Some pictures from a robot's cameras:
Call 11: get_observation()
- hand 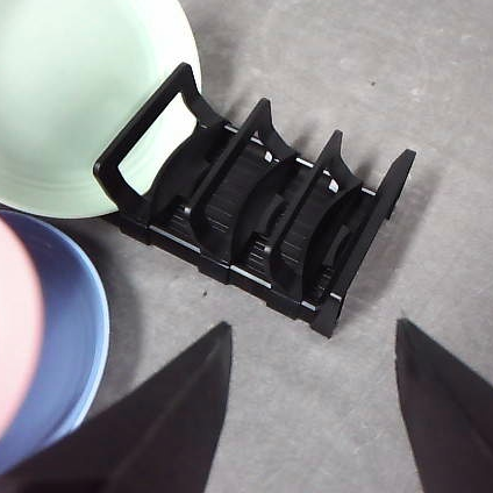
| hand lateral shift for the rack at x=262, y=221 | left 1.5 inches |
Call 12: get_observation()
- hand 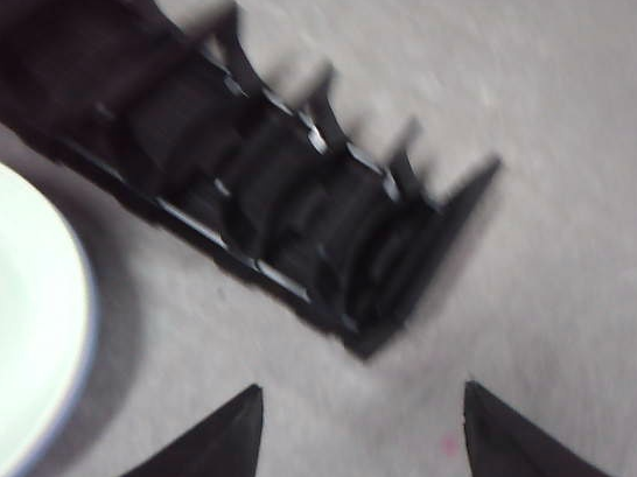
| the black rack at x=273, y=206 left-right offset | left 2.0 inches |
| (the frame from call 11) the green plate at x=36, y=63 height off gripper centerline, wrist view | up 1.5 inches |
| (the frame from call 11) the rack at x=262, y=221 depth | 15.3 inches |
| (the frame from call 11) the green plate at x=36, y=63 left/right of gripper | left |
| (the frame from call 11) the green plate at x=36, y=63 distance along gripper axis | 10.2 inches |
